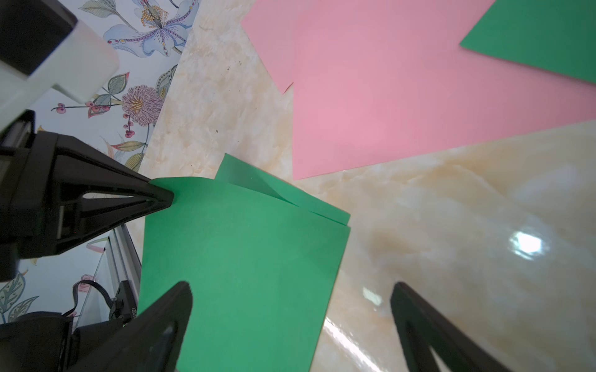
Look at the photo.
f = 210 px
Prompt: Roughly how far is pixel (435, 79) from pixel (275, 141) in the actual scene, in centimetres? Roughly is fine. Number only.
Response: 14

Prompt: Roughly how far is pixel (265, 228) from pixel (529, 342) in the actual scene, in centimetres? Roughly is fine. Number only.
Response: 16

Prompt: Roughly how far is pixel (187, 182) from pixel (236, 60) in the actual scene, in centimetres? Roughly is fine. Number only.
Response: 22

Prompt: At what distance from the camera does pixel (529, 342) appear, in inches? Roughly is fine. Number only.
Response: 4

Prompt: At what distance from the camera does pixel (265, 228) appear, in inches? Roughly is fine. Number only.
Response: 7

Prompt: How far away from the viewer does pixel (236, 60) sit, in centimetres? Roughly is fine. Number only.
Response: 32

